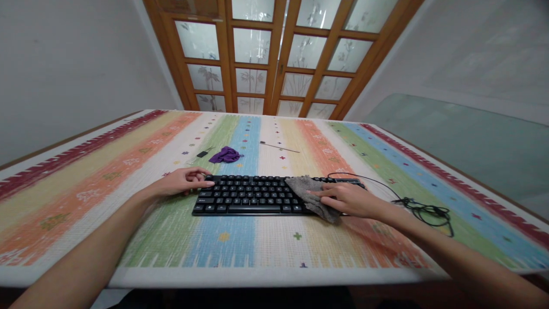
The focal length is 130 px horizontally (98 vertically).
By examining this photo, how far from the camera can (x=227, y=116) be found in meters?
0.766

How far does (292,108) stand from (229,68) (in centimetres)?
113.4

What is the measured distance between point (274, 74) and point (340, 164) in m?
1.909

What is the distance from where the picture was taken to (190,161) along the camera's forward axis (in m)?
0.413

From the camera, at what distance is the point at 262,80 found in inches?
70.98

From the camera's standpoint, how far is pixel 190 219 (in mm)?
270

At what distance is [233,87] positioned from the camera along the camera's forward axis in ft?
6.086

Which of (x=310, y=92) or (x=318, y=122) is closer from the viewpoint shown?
(x=318, y=122)

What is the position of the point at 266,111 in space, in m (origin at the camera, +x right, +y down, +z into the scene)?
(-0.150, -0.948, 2.238)

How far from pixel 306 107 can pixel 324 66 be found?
0.662m

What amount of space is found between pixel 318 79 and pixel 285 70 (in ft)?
1.529

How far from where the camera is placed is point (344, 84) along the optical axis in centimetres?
196.3

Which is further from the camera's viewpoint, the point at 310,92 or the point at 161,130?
the point at 310,92

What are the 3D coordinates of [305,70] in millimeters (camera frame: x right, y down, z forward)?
(379, -1416, 1759)

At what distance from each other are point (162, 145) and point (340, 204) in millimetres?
603

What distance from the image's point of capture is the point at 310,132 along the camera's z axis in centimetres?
71.1

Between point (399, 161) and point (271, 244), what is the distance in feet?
2.087

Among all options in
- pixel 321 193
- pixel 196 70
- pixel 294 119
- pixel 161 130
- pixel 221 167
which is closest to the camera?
pixel 321 193

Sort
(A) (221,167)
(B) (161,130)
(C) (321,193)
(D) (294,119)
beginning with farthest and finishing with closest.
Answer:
(D) (294,119) > (B) (161,130) > (A) (221,167) > (C) (321,193)

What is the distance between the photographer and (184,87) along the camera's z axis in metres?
1.685

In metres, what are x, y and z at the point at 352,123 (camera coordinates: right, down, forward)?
(0.495, -0.261, 0.914)

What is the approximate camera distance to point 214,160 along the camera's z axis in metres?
0.423

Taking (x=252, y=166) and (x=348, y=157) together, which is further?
(x=348, y=157)
